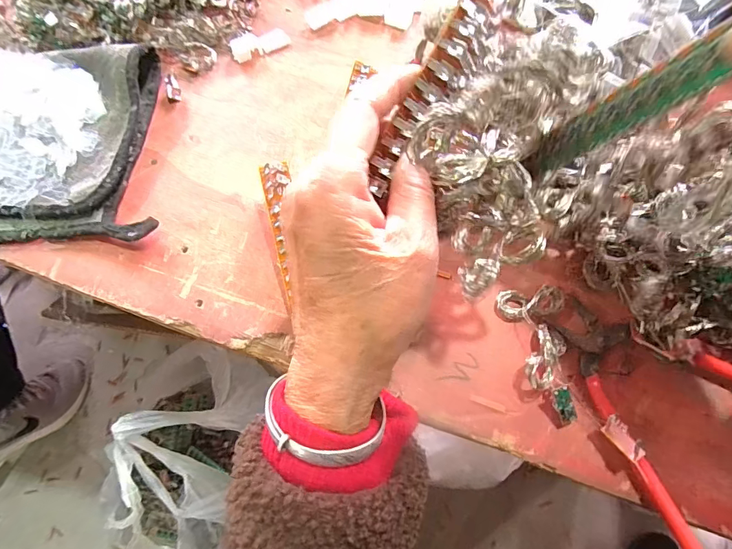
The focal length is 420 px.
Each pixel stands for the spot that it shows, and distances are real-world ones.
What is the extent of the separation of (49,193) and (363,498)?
1.058 ft

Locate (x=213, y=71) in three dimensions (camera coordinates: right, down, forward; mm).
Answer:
(-146, -195, 402)

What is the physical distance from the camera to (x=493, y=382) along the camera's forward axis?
0.26 meters

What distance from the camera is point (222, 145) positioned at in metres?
0.36

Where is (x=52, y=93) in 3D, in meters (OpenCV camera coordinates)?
(-0.273, -0.157, 0.365)

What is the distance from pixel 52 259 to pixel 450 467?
0.57m

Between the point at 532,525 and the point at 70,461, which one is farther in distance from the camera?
the point at 70,461

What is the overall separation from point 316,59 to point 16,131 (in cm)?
26.3

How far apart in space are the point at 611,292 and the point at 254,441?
0.24m

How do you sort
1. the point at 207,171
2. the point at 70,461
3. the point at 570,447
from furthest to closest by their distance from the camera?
the point at 70,461, the point at 207,171, the point at 570,447

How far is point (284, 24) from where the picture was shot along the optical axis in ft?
1.41

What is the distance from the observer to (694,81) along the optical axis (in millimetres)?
181

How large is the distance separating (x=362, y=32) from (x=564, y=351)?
0.35m

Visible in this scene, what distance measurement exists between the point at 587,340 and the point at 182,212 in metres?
0.30

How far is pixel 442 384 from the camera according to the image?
10.35 inches

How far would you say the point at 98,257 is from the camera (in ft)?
1.01

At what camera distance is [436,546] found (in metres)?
0.68

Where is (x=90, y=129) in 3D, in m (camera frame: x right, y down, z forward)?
(-0.230, -0.121, 0.350)

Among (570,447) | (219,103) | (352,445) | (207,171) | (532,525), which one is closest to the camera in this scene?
(352,445)

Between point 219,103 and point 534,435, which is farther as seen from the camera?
point 219,103

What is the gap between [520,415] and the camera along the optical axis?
0.837ft

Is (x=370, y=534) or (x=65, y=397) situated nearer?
(x=370, y=534)

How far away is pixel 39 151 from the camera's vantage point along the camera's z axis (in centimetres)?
33.8
